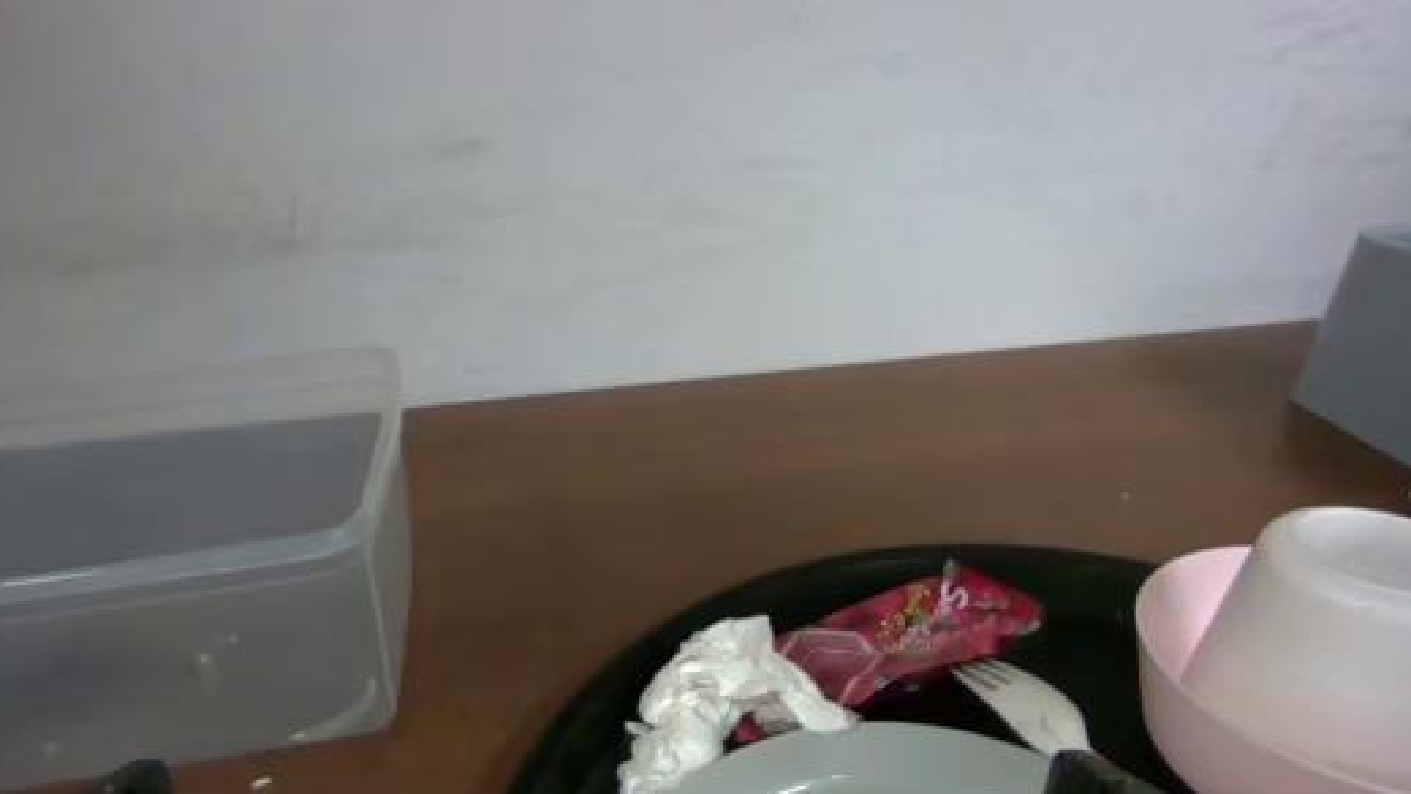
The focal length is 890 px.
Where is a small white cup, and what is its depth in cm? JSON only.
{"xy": [1336, 667], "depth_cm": 24.9}
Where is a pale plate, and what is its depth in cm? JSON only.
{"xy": [936, 776], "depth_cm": 28.5}
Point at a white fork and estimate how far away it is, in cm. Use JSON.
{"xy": [1023, 697], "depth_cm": 31.2}
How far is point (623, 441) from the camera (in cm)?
55.0
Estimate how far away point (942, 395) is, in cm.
58.1
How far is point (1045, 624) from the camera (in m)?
0.367
